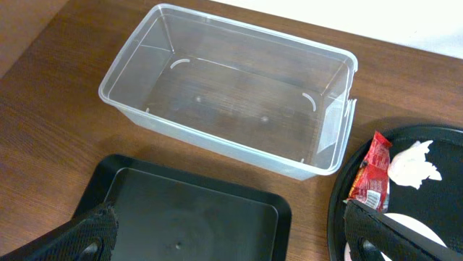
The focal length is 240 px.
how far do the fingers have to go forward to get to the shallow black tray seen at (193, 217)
17.2 cm
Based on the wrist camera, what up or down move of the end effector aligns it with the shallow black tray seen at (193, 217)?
18.2 cm down
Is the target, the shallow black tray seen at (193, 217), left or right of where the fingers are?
Left
